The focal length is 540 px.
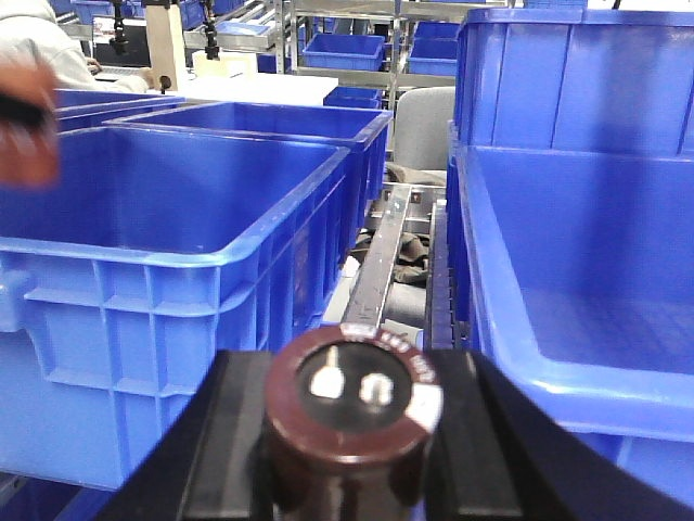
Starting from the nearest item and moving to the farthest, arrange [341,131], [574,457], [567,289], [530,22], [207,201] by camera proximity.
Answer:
[574,457], [530,22], [567,289], [207,201], [341,131]

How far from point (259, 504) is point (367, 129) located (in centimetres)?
70.9

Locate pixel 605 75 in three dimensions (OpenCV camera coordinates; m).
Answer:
(0.259, -0.168, 0.543)

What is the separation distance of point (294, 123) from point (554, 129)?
58.0 cm

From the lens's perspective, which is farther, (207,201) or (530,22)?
(207,201)

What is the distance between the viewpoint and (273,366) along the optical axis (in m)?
0.09

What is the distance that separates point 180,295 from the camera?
27.1cm

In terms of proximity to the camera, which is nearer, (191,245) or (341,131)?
(191,245)

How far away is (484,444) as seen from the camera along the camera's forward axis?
0.274 feet

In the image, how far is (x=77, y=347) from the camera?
0.947 feet

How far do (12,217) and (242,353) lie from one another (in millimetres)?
506

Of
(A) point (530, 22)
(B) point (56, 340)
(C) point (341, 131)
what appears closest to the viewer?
(B) point (56, 340)

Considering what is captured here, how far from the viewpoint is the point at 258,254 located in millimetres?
305

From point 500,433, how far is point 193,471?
4.6 cm

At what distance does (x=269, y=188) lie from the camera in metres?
0.66

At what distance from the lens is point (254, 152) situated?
65.1cm

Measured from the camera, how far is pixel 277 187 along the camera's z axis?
2.166 feet

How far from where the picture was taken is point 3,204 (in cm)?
49.9

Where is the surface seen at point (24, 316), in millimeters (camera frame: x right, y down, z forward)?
(-163, 37, 274)

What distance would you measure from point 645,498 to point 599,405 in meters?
0.12

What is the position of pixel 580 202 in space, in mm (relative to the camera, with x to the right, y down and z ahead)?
(251, -43, 581)

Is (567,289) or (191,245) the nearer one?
(567,289)
